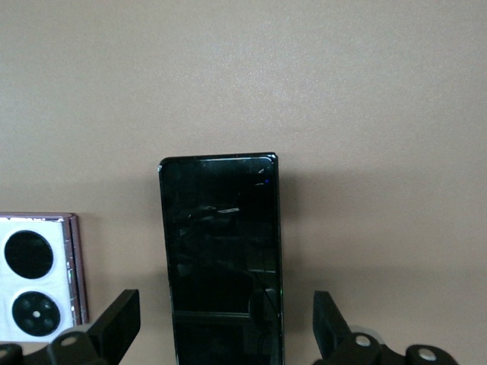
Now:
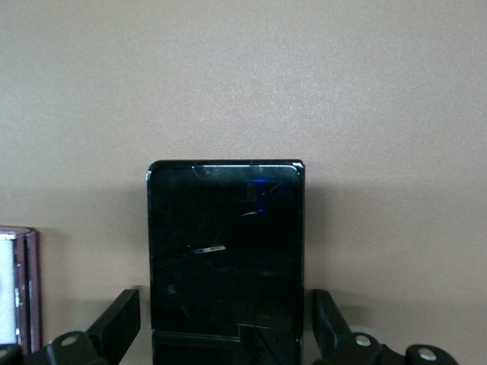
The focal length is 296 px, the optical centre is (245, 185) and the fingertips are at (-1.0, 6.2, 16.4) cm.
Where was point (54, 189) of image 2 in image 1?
[87, 183]
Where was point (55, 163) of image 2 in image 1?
[86, 162]
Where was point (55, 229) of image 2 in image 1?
[91, 213]
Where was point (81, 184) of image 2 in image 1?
[108, 178]
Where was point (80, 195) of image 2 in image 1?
[107, 186]
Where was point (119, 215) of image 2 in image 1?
[138, 201]
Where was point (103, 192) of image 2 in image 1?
[125, 184]
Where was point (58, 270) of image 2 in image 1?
[95, 245]
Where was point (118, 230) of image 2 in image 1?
[139, 212]
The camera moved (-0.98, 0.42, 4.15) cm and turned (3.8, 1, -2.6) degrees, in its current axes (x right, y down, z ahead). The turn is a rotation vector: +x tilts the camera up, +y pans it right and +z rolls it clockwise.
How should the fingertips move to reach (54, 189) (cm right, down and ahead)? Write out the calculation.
Match in image 1: (87, 183)
Lens distortion: small
Corrected for the turn = (87, 183) rotated by (-3.8, -1, 2.6) degrees = (80, 195)
Shift in x = 80 − 54 = 26 px
Pixels from centre = 80 − 245 = -165 px
Depth = (focal length × move right − pixels from centre × move ahead) / shift = (296 × (-0.98) − (-165) × 4.15) / 26 = (-290.08 − (-684.75)) / 26 = 394.67 / 26 = 15.2 cm
Right of the camera ≈ -10.0 cm
Down from the camera ≈ 0.2 cm
From the fingertips = (right, down, depth) − fingertips = (-10.0, 0.2, 15.2) − (-1.0, 6.2, 16.4) = (-9.0, -6.0, -1.2) cm
Would the fingertips close on that exact spot? no
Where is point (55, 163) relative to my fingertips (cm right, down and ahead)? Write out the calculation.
Match in image 1: (86, 162)
Lens distortion: small
Corrected for the turn = (86, 162) rotated by (-3.8, -1, 2.6) degrees = (81, 174)
Shift in x = 81 − 55 = 26 px
Pixels from centre = 81 − 245 = -164 px
Depth = (focal length × move right − pixels from centre × move ahead) / shift = (296 × (-0.98) − (-164) × 4.15) / 26 = (-290.08 − (-680.6)) / 26 = 390.52 / 26 = 15.0 cm
Right of the camera ≈ -9.8 cm
Down from the camera ≈ -1.2 cm
From the fingertips = (right, down, depth) − fingertips = (-9.8, -1.2, 15.0) − (-1.0, 6.2, 16.4) = (-8.8, -7.4, -1.4) cm
Would the fingertips close on that exact spot? no
